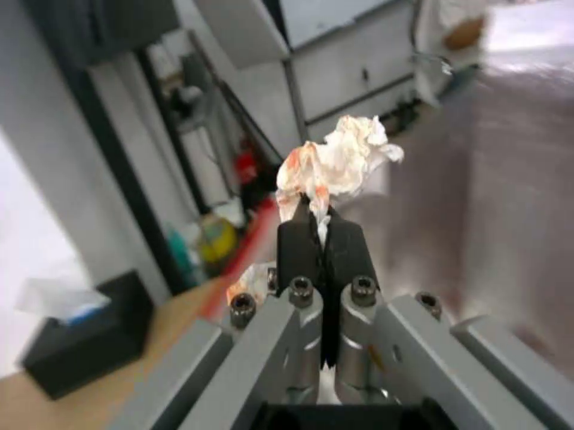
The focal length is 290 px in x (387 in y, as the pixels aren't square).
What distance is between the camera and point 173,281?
0.812m

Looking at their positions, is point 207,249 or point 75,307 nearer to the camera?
point 75,307

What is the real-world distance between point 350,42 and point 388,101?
2.090ft

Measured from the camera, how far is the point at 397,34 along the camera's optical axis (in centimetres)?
276.2

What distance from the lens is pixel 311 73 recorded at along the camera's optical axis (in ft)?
8.973

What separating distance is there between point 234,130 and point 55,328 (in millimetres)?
2443

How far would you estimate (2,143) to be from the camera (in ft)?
1.659

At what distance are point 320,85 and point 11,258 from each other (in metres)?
2.575

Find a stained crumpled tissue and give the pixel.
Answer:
(338, 161)

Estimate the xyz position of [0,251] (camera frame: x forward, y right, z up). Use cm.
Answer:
(58.1, -58.0, -5.2)

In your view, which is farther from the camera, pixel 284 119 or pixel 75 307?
pixel 284 119

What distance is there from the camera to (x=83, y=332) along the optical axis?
552 mm

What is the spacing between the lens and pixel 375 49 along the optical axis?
2771mm

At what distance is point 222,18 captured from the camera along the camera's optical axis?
1457mm

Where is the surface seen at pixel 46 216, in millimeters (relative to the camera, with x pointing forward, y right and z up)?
(568, -479, 1)

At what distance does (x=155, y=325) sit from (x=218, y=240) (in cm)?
35.8

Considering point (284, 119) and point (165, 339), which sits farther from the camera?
point (284, 119)

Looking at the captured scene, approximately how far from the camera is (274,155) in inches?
120.29
